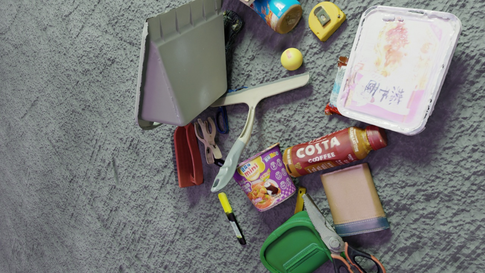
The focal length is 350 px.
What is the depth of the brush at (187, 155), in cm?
79.7
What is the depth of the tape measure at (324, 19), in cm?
60.5
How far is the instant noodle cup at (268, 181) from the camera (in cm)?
65.9
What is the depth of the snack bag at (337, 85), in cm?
59.7
